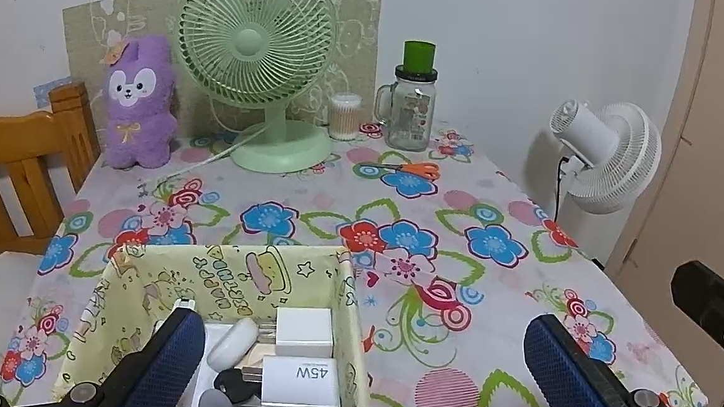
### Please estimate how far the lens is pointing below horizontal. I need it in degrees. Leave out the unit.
34

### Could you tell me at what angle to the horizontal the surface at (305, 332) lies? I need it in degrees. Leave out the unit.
3

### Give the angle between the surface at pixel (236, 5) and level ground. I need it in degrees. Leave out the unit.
80

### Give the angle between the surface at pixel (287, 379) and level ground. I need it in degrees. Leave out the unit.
7

